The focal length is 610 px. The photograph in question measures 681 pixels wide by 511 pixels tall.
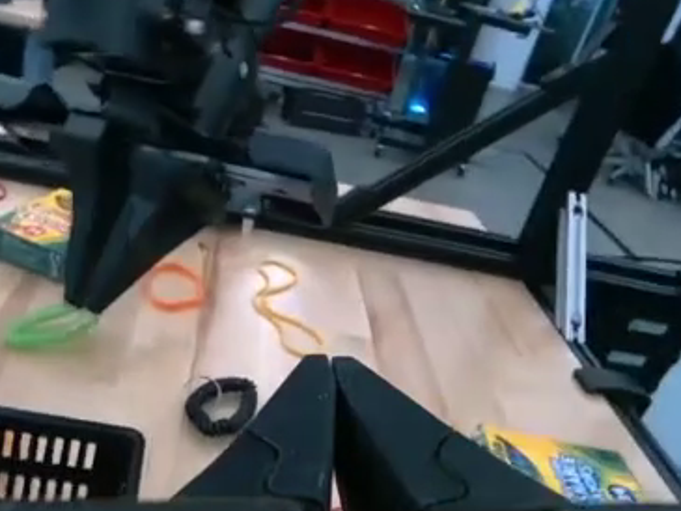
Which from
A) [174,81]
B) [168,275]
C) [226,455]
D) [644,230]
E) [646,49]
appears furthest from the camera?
[644,230]

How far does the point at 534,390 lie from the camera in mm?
492

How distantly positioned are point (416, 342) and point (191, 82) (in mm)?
309

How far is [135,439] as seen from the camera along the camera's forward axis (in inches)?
9.57

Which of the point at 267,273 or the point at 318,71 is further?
the point at 318,71

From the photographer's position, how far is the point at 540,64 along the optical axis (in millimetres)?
3966

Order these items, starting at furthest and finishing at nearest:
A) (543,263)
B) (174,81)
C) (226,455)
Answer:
(543,263) > (174,81) > (226,455)

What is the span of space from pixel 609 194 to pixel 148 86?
14.064 ft

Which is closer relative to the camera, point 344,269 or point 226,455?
point 226,455

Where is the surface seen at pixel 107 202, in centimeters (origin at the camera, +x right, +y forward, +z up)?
(-10.9, 27.5, 2.5)

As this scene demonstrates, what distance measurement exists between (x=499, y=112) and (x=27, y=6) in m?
1.52

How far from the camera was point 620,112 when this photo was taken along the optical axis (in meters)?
0.60

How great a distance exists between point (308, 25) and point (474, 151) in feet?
11.54

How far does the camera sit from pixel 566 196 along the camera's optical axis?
2.091ft

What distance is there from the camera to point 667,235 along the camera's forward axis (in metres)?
3.69

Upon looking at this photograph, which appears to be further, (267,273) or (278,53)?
(278,53)

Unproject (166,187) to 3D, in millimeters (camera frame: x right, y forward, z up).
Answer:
(-78, 267, 31)

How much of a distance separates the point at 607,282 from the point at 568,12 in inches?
142.49

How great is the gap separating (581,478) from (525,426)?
0.248 feet

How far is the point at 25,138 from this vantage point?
0.31 meters

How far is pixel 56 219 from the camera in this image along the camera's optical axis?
1.552 ft

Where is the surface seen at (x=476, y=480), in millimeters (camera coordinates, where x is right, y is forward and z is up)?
(14, 63, -23)

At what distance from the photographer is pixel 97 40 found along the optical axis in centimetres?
24.1
